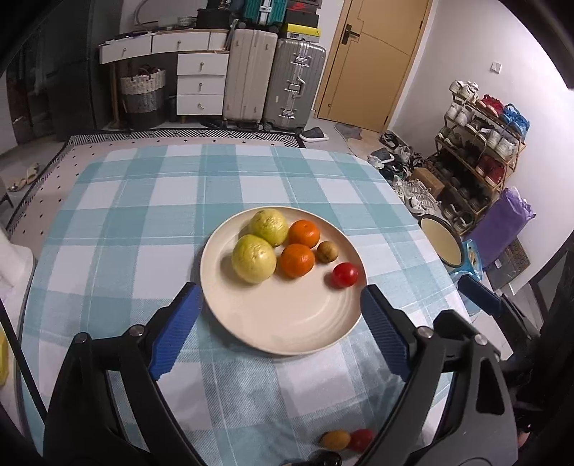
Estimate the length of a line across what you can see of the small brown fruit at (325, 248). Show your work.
Real size ≈ 2.8 cm
Opposite edges: (324, 240), (329, 262)
Apparent size = sqrt((329 - 324)^2 + (262 - 240)^2) = 23 px
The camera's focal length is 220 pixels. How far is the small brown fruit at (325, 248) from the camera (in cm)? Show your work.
Depth = focal length * real size / apparent size = 220 * 2.8 / 23 = 26.8 cm
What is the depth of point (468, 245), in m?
0.701
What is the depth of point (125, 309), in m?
0.184
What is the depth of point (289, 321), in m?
0.222
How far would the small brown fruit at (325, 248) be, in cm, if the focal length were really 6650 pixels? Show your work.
Depth = focal length * real size / apparent size = 6650 * 2.8 / 23 = 809.6 cm
